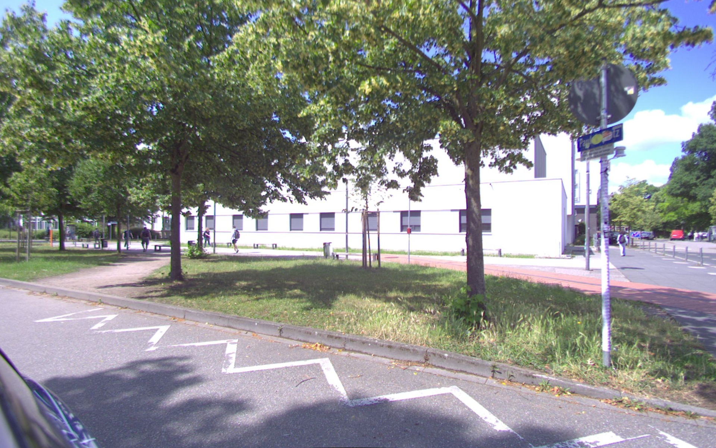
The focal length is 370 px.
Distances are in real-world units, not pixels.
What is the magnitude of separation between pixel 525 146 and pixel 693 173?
67.4m

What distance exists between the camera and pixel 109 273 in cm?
1208

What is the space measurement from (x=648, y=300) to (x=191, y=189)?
11479 mm

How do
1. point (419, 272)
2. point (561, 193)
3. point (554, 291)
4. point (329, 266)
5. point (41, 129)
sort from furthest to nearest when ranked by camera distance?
point (561, 193) > point (329, 266) > point (419, 272) > point (554, 291) > point (41, 129)

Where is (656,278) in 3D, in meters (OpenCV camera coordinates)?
(9.20, 1.64, 11.27)

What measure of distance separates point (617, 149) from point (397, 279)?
716 centimetres

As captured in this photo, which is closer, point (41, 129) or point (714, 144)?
point (41, 129)

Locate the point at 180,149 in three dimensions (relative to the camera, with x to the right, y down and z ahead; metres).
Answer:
(-3.82, -1.59, 8.27)

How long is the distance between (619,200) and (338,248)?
2848 cm

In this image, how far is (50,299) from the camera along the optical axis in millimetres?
7760

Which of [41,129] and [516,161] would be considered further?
[41,129]

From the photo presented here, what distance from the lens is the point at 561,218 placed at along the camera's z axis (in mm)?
21345

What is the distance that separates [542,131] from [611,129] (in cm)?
288

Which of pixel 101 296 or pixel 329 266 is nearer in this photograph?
pixel 101 296

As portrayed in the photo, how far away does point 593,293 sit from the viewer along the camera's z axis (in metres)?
8.12

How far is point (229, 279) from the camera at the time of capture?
32.1 ft

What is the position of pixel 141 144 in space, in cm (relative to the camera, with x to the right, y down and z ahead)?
(-546, -197, 961)

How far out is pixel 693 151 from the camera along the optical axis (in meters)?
53.9

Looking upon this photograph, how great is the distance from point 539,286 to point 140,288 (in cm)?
927

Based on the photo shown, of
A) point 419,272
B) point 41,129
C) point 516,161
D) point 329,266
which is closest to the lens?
point 516,161

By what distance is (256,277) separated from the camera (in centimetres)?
1074

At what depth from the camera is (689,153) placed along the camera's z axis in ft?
179

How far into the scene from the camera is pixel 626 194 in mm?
35759
